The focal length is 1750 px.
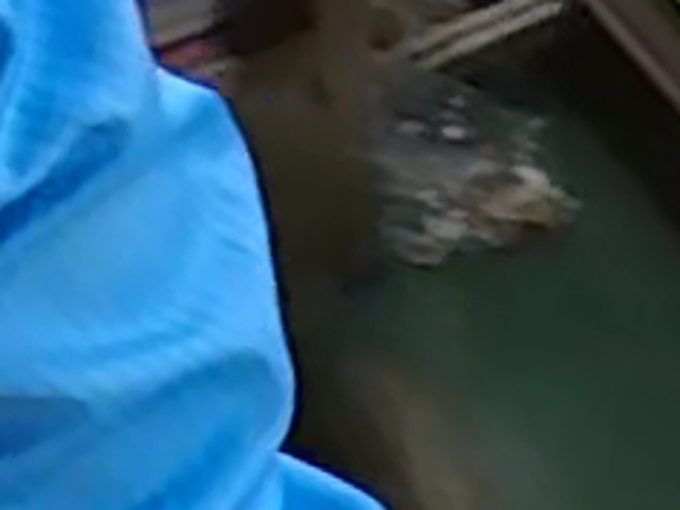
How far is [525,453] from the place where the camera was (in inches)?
65.54

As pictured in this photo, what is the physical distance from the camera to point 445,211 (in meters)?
1.80

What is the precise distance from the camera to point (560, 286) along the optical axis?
5.751 feet

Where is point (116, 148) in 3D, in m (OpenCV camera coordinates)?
(-0.047, -0.023, 0.372)

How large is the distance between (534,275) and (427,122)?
0.21 m

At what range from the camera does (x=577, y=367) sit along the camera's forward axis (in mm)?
1697

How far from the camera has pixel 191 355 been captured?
1.312 feet

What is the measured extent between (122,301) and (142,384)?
1.9 cm

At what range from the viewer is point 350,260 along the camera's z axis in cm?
182.5

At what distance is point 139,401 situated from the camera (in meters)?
0.39

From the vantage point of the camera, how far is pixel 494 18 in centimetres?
176.9

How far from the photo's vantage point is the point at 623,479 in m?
1.62

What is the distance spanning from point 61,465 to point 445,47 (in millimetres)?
1442

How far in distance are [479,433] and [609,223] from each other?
0.26 meters

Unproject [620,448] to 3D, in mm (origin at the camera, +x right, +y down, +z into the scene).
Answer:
(265, 181, 1638)

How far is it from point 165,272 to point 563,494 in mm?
1272

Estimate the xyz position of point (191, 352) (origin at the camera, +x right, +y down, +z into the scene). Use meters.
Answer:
(-0.034, 0.022, 0.400)
